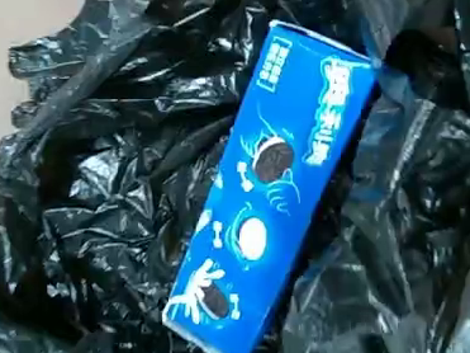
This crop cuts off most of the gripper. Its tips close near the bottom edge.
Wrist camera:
Need the vertical delta between the gripper's pointing axis and the blue packet at <312, 84> in tool coordinates.
(A) down by 9cm (B) up by 9cm
B

Teleop check — nudging the hand 3cm forward, would it still be short of the blue packet at <312, 84>?
(A) No (B) Yes
B

Does the blue packet at <312, 84> lie on the left-hand or right-hand side of the gripper?
(A) left (B) right
B

